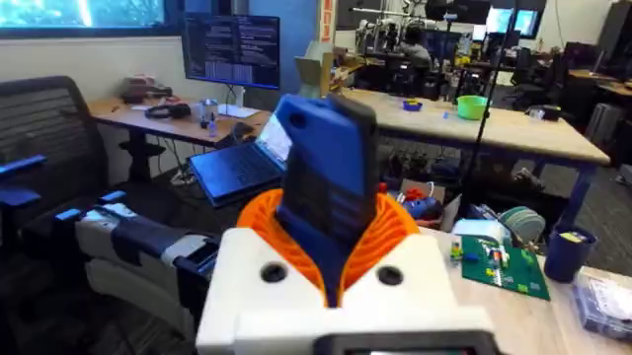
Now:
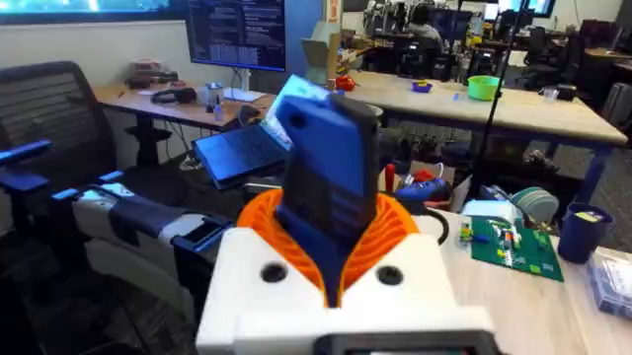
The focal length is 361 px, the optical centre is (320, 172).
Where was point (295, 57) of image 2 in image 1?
[289, 75]
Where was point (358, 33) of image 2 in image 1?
[351, 51]
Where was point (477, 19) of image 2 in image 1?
[465, 39]
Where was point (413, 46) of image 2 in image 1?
[404, 66]
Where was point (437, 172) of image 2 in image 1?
[428, 191]
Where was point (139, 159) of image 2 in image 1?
[131, 174]
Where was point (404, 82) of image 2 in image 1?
[395, 100]
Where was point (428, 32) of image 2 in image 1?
[418, 51]
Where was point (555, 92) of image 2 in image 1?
[541, 112]
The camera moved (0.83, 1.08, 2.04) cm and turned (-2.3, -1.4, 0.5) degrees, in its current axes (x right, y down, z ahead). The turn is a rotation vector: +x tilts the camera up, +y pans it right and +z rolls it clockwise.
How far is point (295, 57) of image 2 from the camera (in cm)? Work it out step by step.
In image 1: (289, 75)
Lens distortion: small
With the camera's turn undone = (289, 75) rotated by (2.3, 1.4, -0.5) degrees = (297, 60)
Parallax in y = 60 - 57 = 3 px, too small to triangulate
Depth ≈ 255.1 cm
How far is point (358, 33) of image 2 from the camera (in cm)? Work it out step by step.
In image 1: (351, 51)
Lens distortion: small
With the camera's turn undone = (351, 51) rotated by (2.3, 1.4, -0.5) degrees = (359, 34)
Parallax in x = 359 - 358 = 1 px, too small to triangulate
Depth ≈ 449.7 cm
